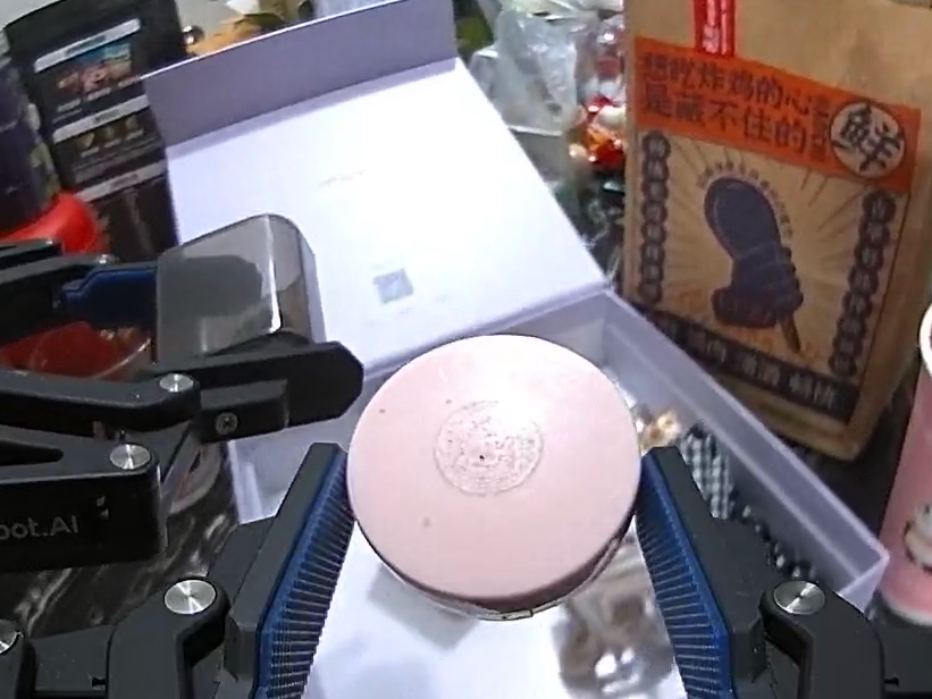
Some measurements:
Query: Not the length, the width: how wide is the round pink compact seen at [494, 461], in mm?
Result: 49 millimeters
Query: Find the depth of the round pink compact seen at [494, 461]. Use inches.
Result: 4.4 inches
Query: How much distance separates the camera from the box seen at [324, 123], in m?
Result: 0.455 meters
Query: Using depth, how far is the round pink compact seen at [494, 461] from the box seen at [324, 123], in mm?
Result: 386 millimeters
